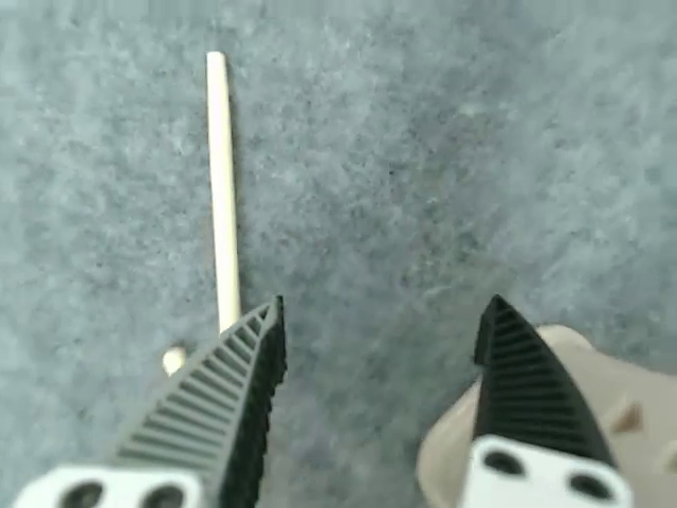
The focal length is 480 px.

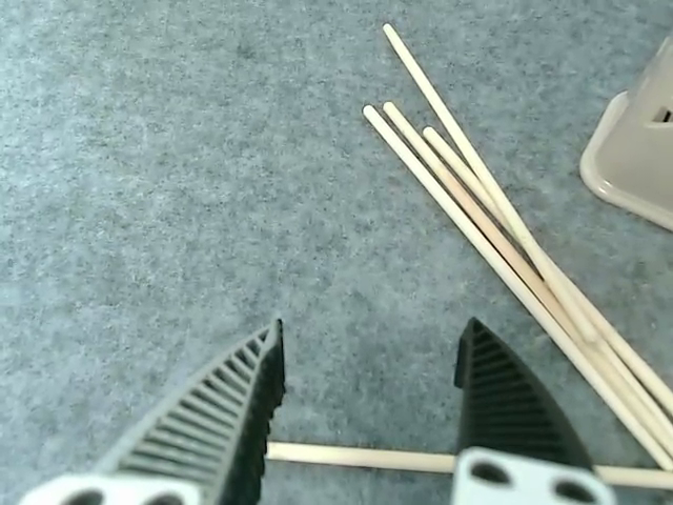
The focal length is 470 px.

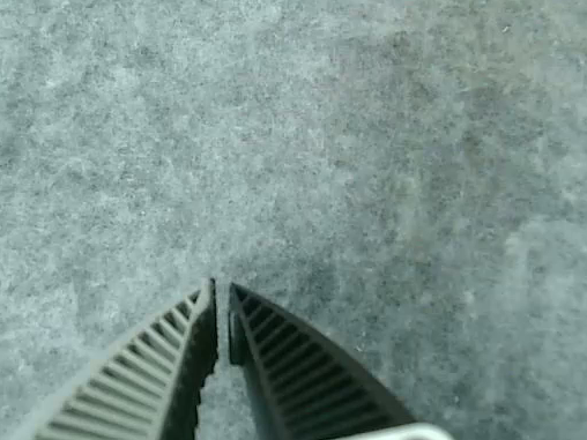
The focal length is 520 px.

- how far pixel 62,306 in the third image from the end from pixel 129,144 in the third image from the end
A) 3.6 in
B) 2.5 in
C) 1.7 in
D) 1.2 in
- C
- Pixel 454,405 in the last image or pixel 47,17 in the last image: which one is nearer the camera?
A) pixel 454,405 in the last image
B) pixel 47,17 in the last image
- A
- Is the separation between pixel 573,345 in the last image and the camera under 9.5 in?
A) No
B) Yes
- B
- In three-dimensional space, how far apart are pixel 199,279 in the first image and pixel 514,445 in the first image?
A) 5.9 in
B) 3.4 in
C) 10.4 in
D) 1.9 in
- B
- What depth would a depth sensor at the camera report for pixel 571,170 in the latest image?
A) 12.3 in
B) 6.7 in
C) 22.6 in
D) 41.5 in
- B
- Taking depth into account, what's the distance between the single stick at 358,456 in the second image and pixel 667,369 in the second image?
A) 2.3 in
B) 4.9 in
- B
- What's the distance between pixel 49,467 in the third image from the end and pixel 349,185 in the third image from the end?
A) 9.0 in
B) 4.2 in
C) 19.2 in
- B
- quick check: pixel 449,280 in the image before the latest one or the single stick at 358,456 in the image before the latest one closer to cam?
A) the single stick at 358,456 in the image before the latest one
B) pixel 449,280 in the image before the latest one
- A
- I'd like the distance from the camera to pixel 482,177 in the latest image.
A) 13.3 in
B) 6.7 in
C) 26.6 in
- B
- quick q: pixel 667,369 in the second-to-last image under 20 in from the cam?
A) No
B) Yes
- B
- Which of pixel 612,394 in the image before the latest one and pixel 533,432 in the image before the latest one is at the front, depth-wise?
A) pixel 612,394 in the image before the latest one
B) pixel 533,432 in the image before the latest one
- B
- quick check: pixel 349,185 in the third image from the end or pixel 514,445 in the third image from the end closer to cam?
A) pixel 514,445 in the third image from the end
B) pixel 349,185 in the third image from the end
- A
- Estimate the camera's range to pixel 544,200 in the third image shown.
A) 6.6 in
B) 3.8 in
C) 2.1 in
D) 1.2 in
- A
